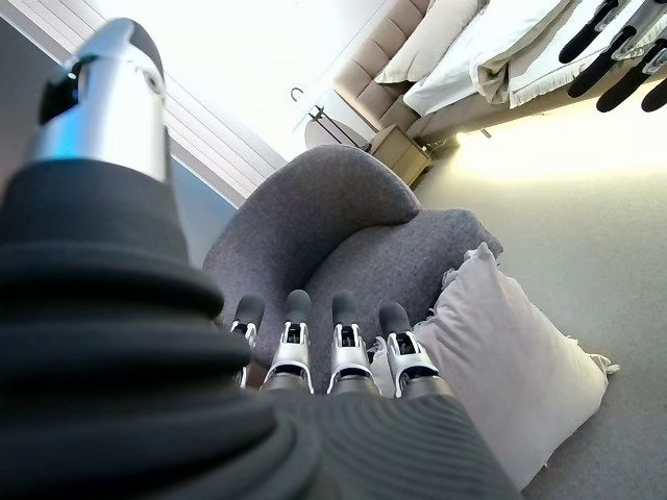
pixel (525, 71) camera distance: 1.231 m
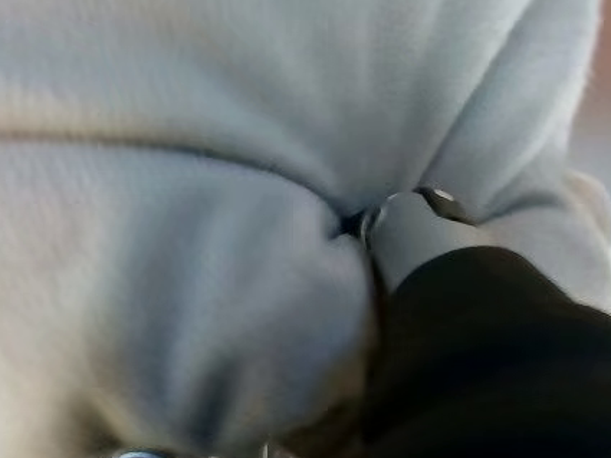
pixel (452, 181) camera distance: 0.093 m
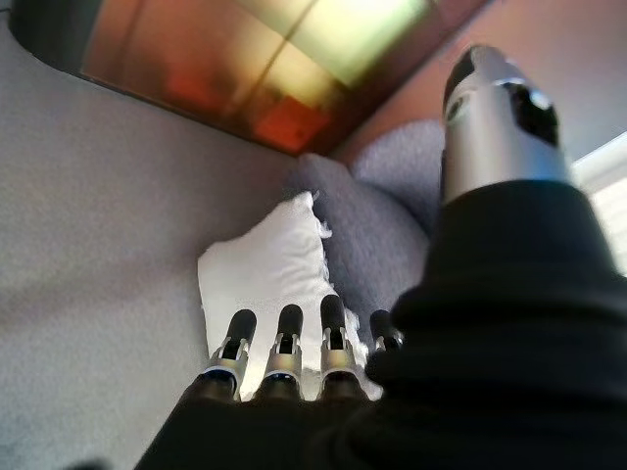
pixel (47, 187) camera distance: 0.684 m
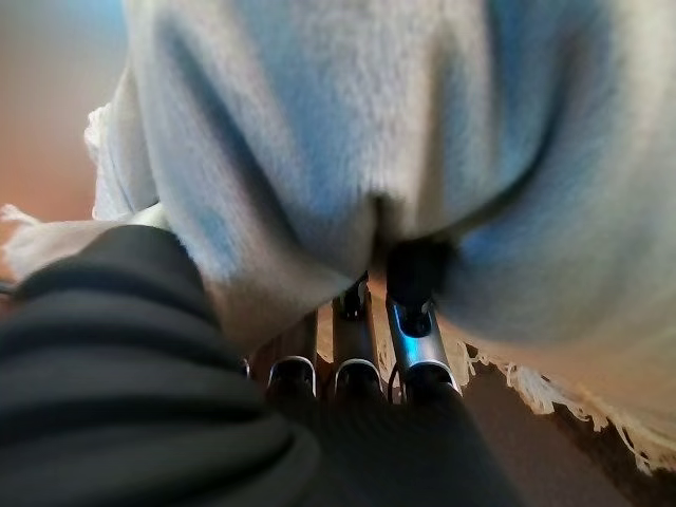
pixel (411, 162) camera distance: 0.064 m
